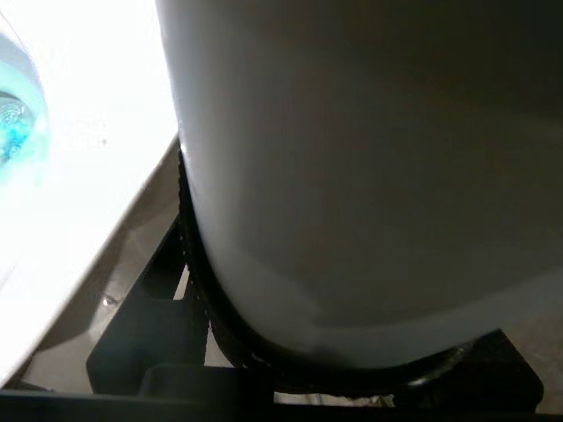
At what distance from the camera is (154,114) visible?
0.27 metres

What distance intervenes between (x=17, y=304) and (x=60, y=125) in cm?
13.6

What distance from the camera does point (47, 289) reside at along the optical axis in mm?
266

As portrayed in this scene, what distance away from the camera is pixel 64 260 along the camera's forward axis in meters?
0.27

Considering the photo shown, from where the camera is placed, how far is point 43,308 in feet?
0.87

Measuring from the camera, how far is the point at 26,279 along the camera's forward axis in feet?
0.86

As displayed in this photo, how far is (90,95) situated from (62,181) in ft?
0.22

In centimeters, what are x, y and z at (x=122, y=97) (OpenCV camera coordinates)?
(-11.6, -8.3, 26.7)

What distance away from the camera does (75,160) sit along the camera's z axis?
26.5 cm

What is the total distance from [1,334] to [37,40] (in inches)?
8.46

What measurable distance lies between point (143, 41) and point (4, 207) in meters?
0.27

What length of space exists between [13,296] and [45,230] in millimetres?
54

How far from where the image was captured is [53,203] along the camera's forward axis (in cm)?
26.4

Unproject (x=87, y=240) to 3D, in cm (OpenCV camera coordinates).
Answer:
(-14.5, 2.2, 26.9)

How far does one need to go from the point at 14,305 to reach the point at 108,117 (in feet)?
0.51

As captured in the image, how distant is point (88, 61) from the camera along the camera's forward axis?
0.26 meters

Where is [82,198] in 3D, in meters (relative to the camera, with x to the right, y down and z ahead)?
(-0.147, -0.009, 0.267)

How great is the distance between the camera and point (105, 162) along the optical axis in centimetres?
26.8
